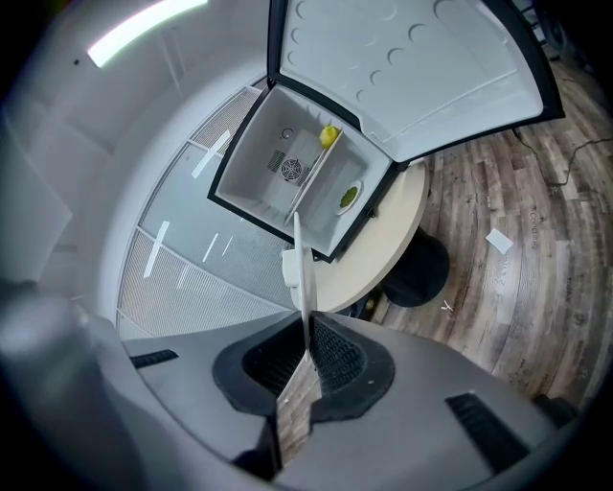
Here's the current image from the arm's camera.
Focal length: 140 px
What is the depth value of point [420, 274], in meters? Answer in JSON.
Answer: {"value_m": 0.832}
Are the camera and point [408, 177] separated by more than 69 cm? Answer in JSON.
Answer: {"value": false}
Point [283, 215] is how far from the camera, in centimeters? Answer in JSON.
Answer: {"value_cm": 59.6}
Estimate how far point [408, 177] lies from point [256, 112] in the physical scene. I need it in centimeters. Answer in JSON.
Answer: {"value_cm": 47.8}
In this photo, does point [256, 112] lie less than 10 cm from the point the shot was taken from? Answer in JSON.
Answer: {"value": false}
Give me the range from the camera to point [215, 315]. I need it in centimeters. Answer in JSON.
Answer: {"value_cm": 133.2}
